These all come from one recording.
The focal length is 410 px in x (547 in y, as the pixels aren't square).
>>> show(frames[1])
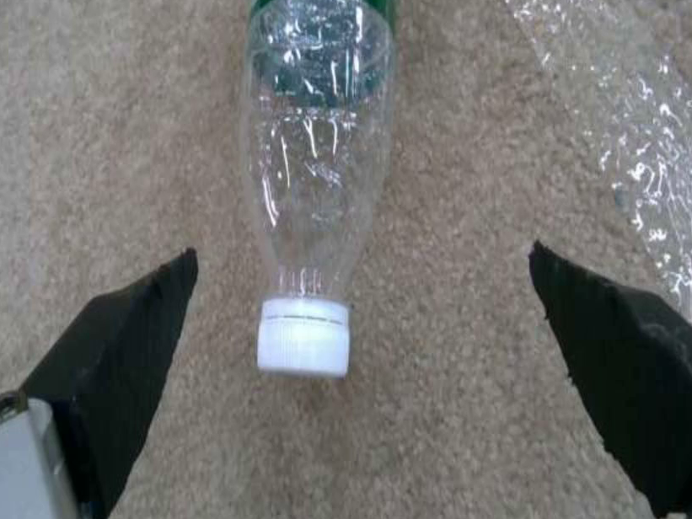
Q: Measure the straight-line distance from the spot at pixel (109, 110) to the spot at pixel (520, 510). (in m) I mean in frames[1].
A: About 0.247 m
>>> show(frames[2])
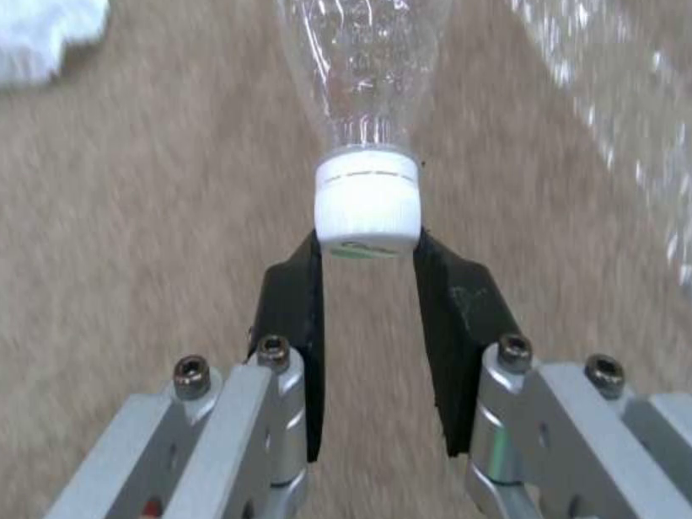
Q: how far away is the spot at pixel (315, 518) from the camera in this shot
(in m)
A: About 0.185 m
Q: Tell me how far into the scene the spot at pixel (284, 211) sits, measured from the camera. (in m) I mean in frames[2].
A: About 0.232 m
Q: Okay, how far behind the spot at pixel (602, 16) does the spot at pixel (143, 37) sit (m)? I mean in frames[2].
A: About 0.072 m
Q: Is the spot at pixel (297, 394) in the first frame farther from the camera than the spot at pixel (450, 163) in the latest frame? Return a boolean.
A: False
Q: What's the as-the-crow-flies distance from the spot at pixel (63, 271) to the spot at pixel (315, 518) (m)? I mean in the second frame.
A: About 0.197 m
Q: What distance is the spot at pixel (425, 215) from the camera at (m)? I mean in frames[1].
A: About 0.182 m
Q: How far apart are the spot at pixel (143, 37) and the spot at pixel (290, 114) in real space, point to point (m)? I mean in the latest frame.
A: About 0.136 m
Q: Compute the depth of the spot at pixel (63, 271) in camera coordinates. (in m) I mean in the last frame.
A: About 0.252 m
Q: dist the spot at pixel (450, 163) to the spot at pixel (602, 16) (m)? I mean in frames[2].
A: About 0.102 m
